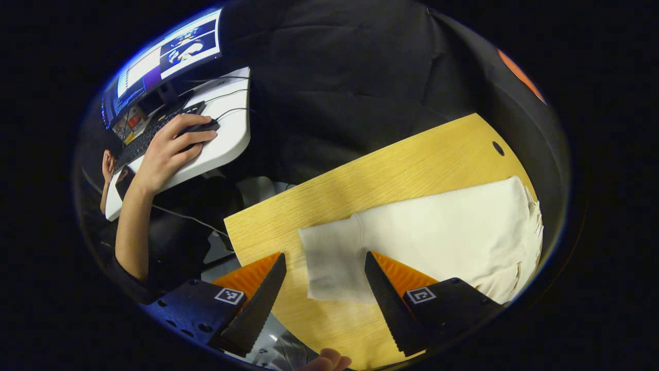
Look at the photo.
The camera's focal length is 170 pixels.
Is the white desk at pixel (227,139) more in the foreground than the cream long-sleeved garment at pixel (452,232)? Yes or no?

No.

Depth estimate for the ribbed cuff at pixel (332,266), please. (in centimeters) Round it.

14 centimeters.

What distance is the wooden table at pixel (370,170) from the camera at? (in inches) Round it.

7 inches.

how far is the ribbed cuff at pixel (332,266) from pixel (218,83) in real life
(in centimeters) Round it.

74 centimeters.

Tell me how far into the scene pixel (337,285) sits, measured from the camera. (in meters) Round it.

0.13 meters.

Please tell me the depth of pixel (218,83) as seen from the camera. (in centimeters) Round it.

39 centimeters.

